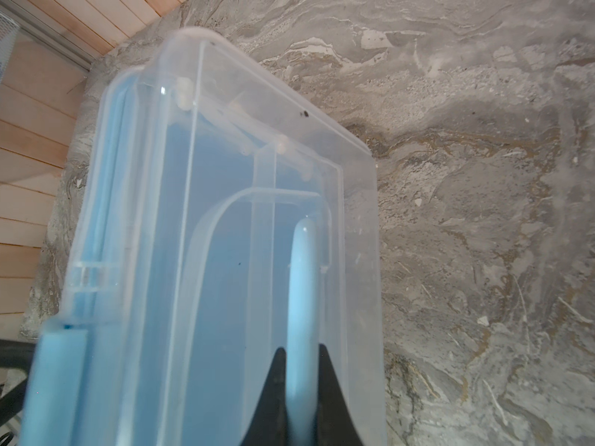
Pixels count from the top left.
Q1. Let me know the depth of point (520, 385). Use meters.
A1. Approximately 0.153m

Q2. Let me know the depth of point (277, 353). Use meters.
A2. Approximately 0.085m

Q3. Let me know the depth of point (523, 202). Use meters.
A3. Approximately 0.169m

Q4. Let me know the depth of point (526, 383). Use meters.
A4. Approximately 0.152m

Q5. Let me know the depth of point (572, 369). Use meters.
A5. Approximately 0.145m

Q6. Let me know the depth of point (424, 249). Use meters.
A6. Approximately 0.190m

